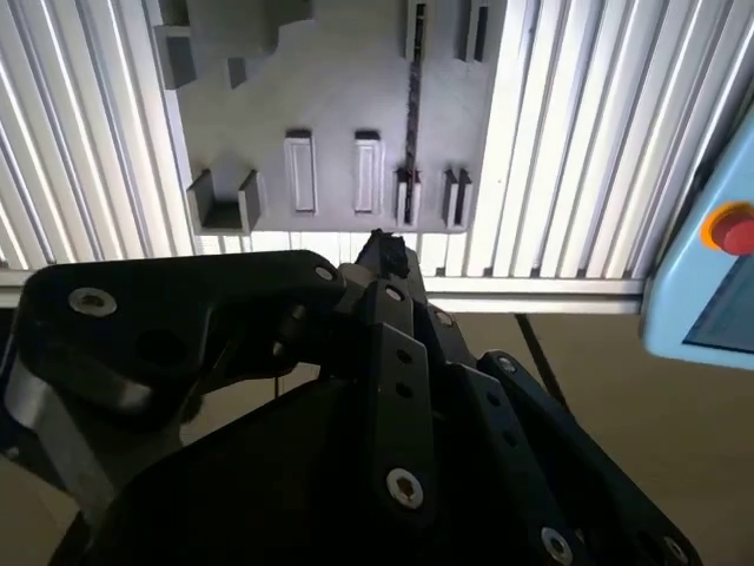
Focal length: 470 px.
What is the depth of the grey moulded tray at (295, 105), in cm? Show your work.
Actual span ≈ 20.7 cm
Opposite edges: (180, 117), (487, 117)
Apparent span = 487 - 180 = 307 px
Distance from the camera = focal length * actual span / apparent span = 470 * 20.7 / 307 = 31.7 cm
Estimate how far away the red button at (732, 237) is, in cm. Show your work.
Actual span ≈ 3.0 cm
Opposite edges: (732, 210), (732, 254)
Apparent span = 254 - 210 = 44 px
Distance from the camera = focal length * actual span / apparent span = 470 * 3.0 / 44 = 32.0 cm
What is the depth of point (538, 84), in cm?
31.0
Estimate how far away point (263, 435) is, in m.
0.069
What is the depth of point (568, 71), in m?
0.306
